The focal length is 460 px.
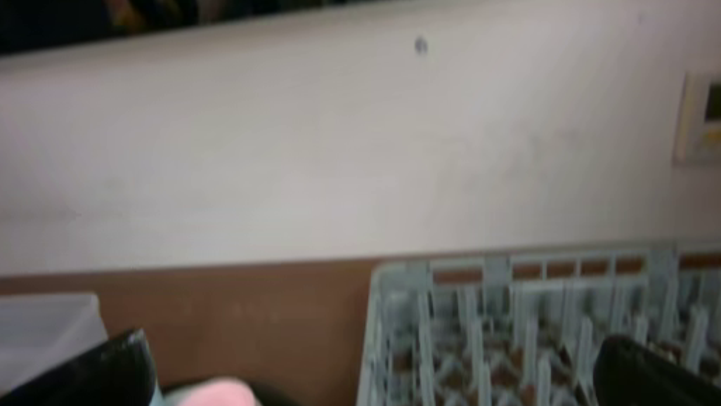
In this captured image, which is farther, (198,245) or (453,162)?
(198,245)

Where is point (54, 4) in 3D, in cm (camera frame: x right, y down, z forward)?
(-44.7, -28.9, 65.6)

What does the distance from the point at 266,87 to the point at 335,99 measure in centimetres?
10.2

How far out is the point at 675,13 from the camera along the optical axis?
0.548 m

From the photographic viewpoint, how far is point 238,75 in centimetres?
65.6

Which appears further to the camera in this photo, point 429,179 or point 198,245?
point 198,245

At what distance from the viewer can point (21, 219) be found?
0.829 metres

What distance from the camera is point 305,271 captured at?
0.758 metres

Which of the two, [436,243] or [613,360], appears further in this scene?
[436,243]

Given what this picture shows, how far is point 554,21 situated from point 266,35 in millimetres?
383

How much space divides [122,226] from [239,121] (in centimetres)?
31.1

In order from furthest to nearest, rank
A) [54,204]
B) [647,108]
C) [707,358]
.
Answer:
[54,204] → [647,108] → [707,358]

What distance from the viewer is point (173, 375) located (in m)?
0.594

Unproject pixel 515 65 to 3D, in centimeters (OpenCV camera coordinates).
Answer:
(20.7, -18.5, 60.1)

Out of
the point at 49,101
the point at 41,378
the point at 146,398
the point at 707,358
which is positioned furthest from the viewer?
the point at 49,101

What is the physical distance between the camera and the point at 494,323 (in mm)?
573

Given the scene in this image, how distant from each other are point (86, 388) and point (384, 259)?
27.29 inches

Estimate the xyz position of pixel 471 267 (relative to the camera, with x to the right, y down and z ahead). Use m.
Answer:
(0.141, 0.082, 0.579)

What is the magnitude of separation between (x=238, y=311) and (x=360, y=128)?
329mm

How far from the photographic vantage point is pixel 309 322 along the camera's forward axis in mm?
647

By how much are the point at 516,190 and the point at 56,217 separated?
78.8 cm

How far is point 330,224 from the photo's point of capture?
751 millimetres

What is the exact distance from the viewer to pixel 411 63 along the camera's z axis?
2.027 feet
